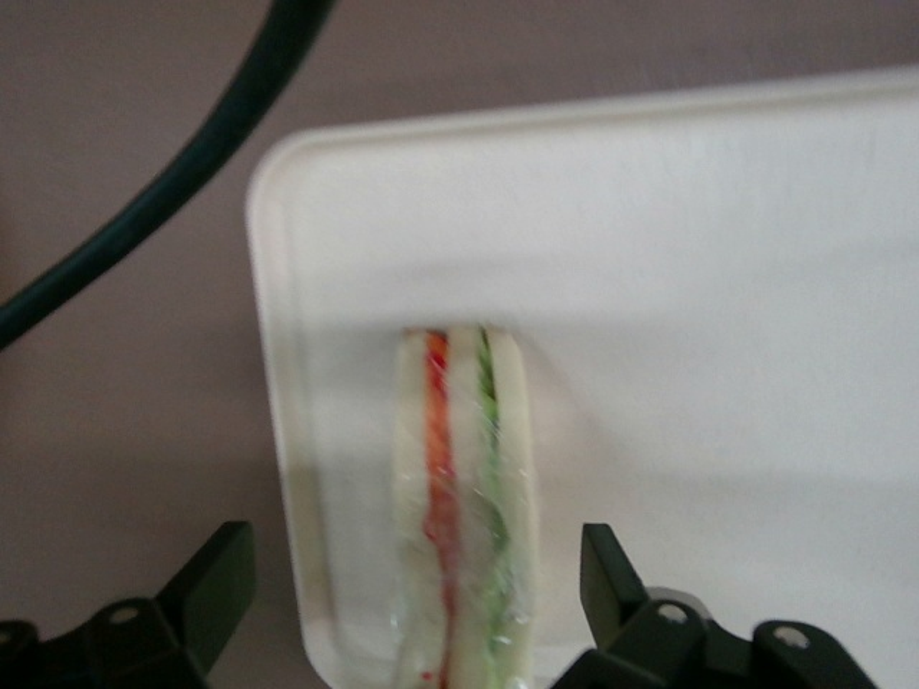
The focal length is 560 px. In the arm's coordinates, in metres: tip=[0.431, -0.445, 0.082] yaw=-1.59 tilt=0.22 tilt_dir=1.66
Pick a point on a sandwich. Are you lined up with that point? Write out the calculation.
Sandwich: pixel (464, 503)
Where the gripper would land: (440, 498)
Error right in the picture: about 0.008 m
Error up in the picture: about -0.002 m
Picture right, in the arm's axes = (cos(yaw), sin(yaw)) = (cos(-1.59), sin(-1.59)) = (-0.019, -1.000)
Picture up, in the arm's axes = (-sin(yaw), cos(yaw)) = (1.000, -0.019)
Move = error right * picture right + error up * picture up = 0.008 * (-0.019, -1.000) + (-0.002) * (1.000, -0.019) = (-0.002, -0.008) m
Goal = tip + move = (0.431, -0.445) + (-0.002, -0.008) = (0.429, -0.453) m
Distance to move = sqrt((-0.002)^2 + (-0.008)^2) = 0.008 m
Lined up (within 0.02 m)? 0.008 < 0.02, so yes
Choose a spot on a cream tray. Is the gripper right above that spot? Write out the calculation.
Cream tray: pixel (718, 289)
Where the gripper would land: (440, 498)
Error right in the picture: about 0.094 m
Error up in the picture: about 0.065 m
Picture right, in the arm's axes = (cos(yaw), sin(yaw)) = (cos(-1.59), sin(-1.59)) = (-0.019, -1.000)
Picture up, in the arm's axes = (-sin(yaw), cos(yaw)) = (1.000, -0.019)
Move = error right * picture right + error up * picture up = 0.094 * (-0.019, -1.000) + 0.065 * (1.000, -0.019) = (0.063, -0.095) m
Goal = tip + move = (0.431, -0.445) + (0.063, -0.095) = (0.494, -0.540) m
Distance to move = sqrt(0.063^2 + (-0.095)^2) = 0.114 m
Lined up (within 0.02 m)? 0.114 >= 0.02, so no
